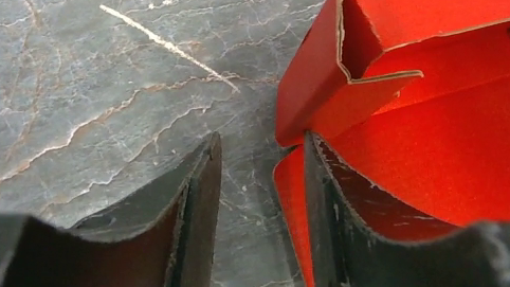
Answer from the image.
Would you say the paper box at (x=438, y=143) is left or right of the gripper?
Right.

